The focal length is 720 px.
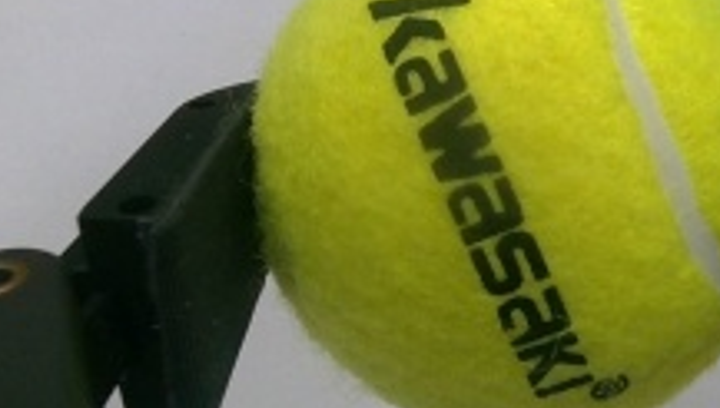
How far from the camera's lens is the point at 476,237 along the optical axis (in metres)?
0.078

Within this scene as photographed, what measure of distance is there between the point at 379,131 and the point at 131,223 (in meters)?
0.027

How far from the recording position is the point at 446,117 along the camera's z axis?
7.6 cm

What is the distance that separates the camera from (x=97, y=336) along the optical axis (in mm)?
81

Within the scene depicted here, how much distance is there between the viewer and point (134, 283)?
8.0 cm

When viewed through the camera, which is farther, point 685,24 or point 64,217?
point 64,217

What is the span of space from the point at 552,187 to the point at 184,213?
0.040 m

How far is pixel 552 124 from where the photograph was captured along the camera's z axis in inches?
2.89

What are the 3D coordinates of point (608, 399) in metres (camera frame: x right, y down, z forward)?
(0.030, 0.024, 0.084)

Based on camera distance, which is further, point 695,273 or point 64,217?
point 64,217

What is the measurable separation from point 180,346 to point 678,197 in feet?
0.187

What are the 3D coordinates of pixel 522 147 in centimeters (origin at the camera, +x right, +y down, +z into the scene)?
(1.7, -0.6, 7.4)

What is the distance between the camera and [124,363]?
3.35 inches

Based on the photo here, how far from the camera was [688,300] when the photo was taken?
0.077 metres

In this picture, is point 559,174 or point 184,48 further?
point 184,48

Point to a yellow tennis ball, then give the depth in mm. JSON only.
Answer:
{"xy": [525, 160], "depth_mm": 74}

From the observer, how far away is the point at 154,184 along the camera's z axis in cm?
8.4

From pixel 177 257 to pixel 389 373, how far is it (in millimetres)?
29
